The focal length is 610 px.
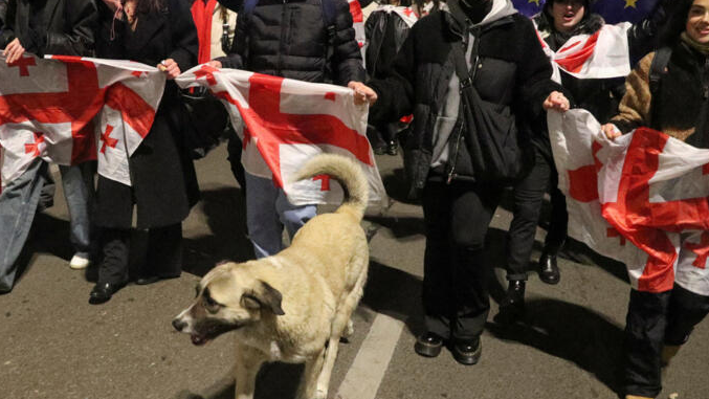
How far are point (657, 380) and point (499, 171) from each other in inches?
56.1

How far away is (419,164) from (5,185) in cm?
288

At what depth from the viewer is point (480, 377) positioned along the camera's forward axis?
3.65 metres

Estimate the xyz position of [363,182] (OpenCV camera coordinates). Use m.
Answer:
(0.05, -0.10, 3.45)

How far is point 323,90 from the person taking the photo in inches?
146

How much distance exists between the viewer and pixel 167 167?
162 inches

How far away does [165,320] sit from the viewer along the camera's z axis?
388 centimetres

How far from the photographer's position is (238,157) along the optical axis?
4.78m

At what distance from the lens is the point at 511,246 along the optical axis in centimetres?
455

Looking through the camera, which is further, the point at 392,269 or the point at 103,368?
the point at 392,269

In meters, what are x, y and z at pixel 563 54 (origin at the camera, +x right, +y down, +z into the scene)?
(1.66, -1.16, 5.01)

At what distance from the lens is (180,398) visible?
3.14 m

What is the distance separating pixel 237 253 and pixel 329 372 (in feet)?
6.84

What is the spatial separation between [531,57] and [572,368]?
1888mm

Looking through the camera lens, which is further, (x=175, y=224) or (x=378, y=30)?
(x=378, y=30)

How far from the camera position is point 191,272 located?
15.1 ft

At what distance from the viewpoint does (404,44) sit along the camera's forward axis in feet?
11.7

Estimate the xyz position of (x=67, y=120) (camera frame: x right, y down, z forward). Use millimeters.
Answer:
(-2021, -552, 4076)

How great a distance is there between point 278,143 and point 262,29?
75 centimetres

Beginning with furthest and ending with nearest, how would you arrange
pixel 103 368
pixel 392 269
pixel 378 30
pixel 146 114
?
pixel 378 30, pixel 392 269, pixel 146 114, pixel 103 368

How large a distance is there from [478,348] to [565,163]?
1212 millimetres

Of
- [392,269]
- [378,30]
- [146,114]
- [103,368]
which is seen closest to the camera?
[103,368]
